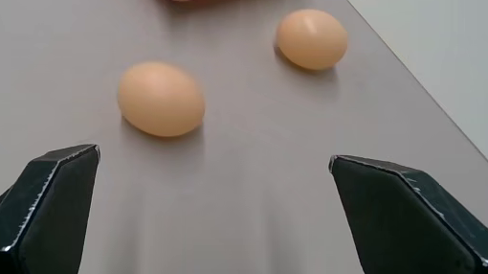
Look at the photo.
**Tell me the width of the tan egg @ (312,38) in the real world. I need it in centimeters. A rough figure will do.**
5 centimeters

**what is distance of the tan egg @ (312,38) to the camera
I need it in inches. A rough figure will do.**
10 inches

